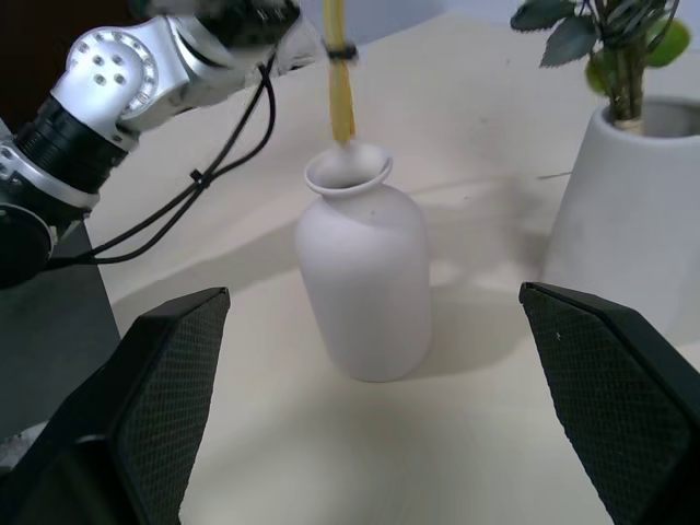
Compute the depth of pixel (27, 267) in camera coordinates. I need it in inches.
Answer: 10.7
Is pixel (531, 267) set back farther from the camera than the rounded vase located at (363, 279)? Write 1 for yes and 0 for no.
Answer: 1
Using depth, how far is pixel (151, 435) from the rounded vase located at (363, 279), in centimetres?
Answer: 17.0
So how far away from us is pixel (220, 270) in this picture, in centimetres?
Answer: 39.2
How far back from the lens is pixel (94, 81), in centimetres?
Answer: 26.0
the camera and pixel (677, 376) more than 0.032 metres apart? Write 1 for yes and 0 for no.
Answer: 1
